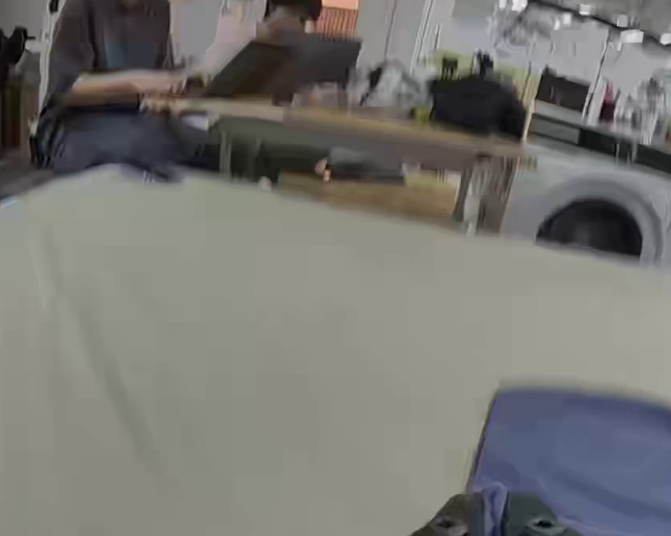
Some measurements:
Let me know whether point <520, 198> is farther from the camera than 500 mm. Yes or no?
yes
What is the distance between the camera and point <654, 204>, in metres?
1.057 m
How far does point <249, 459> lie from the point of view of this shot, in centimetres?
33.1 cm
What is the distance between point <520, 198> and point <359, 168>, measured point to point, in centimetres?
79.3 cm
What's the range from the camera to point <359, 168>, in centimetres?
180.6 cm
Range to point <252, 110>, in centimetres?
108.8 cm
